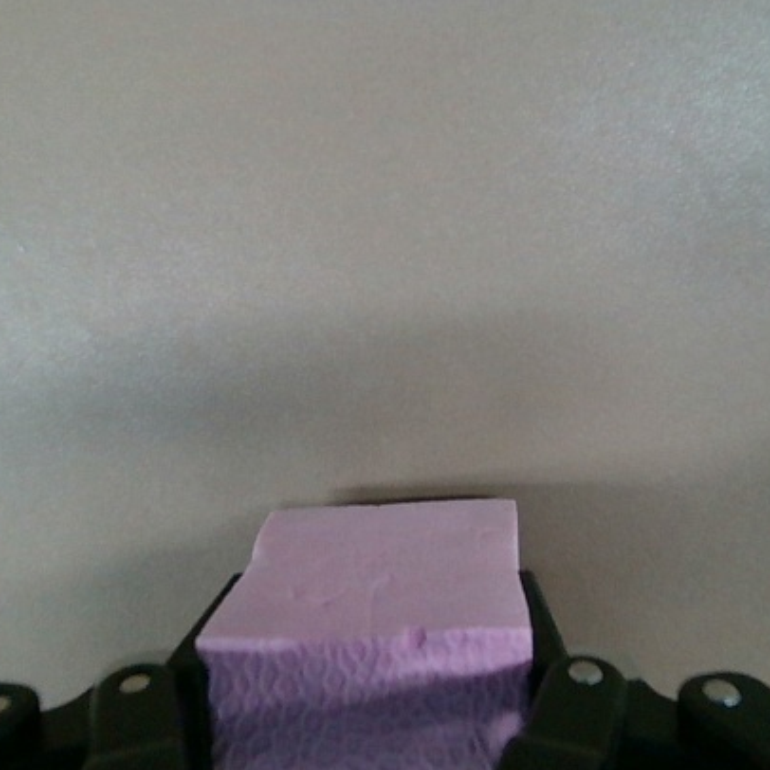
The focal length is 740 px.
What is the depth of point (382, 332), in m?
0.19
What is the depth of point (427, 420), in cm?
19.1
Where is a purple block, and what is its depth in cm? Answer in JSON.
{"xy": [365, 653], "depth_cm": 12.1}
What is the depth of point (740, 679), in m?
0.11
